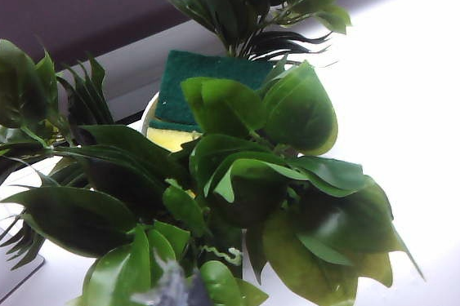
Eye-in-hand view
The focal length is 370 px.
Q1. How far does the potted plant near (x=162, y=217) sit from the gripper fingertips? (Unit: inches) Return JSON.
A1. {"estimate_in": 4.6}

